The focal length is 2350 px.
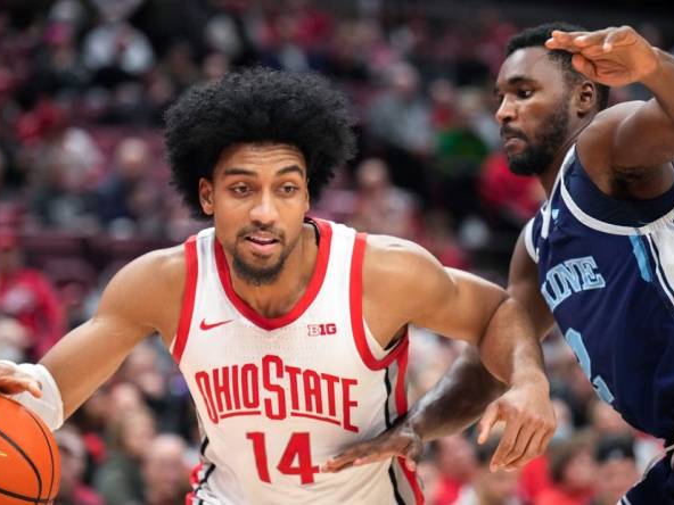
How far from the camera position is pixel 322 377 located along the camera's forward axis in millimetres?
8946

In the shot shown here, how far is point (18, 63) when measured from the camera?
2672cm

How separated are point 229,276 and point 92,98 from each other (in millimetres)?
18141

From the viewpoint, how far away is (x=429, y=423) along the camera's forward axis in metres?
9.47

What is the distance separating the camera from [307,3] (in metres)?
34.4

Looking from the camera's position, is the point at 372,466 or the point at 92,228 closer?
the point at 372,466

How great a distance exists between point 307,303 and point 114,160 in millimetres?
16391

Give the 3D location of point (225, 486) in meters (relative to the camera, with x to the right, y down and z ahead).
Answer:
(-0.45, 0.94, 9.43)

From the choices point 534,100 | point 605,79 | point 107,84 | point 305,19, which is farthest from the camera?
point 305,19

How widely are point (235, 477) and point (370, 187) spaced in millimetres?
15113

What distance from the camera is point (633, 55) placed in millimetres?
7110

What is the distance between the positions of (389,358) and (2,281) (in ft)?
37.0

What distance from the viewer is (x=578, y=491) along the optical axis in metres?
16.7

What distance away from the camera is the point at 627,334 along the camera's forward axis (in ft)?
26.2

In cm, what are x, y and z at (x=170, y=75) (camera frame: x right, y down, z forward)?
(-194, -206, 2734)

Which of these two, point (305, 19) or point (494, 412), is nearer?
point (494, 412)

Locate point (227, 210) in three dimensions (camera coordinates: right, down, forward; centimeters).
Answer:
(-41, -15, 871)

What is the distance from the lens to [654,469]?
27.8 feet

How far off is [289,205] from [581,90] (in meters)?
1.23

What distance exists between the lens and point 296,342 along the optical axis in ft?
29.4

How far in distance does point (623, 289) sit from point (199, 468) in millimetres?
2482

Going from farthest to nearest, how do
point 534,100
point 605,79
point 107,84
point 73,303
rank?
1. point 107,84
2. point 73,303
3. point 534,100
4. point 605,79

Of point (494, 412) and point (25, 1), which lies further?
point (25, 1)
